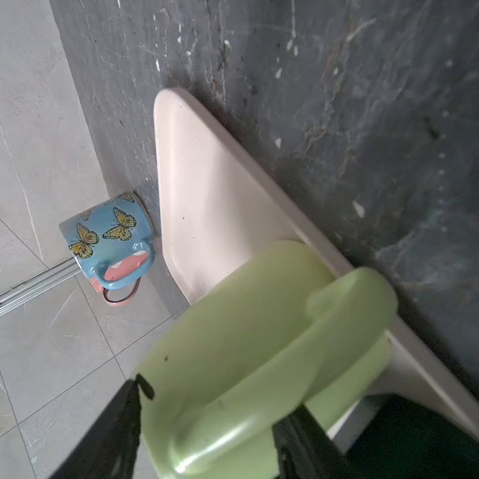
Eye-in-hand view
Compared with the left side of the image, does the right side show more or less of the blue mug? less
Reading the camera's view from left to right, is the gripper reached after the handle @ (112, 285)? yes
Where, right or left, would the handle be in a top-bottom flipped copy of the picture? left
